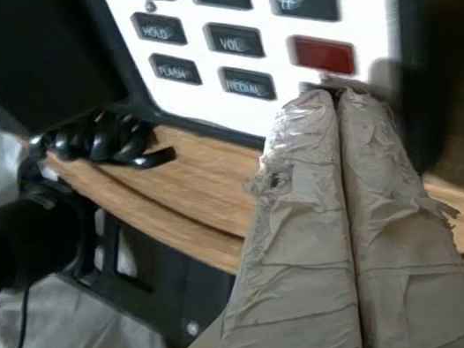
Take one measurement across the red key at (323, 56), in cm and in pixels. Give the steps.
Physical size ≈ 1.4 cm
Edge pixels: (291, 51), (354, 61)
Size in the image = √((354 - 291)² + (61 - 51)²) = 64 px
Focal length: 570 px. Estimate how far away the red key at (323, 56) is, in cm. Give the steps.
Depth = focal length × physical size / size in the image = 570 × 1.4 / 64 = 12.5 cm
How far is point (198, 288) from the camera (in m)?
0.532
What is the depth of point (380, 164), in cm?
10.6
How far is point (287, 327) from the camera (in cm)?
7.9
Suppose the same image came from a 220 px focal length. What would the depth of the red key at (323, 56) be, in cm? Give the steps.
Depth = focal length × physical size / size in the image = 220 × 1.4 / 64 = 4.8 cm
